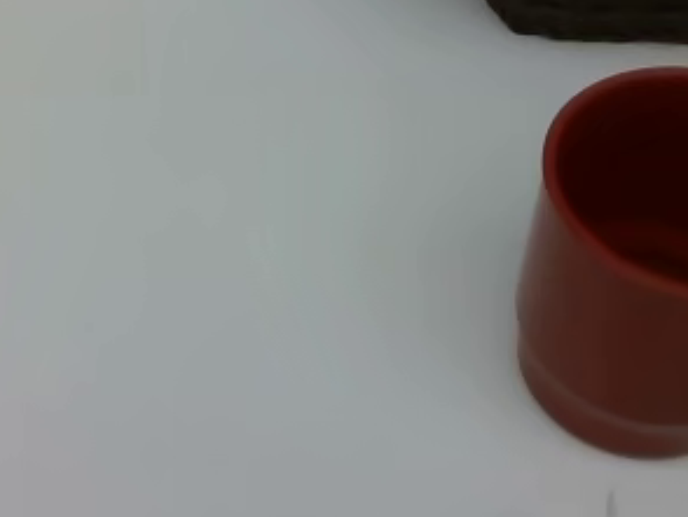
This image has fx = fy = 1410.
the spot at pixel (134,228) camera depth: 45.5 cm
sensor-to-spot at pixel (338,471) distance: 40.7 cm
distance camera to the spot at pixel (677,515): 40.8 cm
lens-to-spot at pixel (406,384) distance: 42.7 cm
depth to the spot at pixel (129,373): 42.1 cm
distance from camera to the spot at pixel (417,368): 43.1 cm
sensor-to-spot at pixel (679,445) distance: 41.1 cm
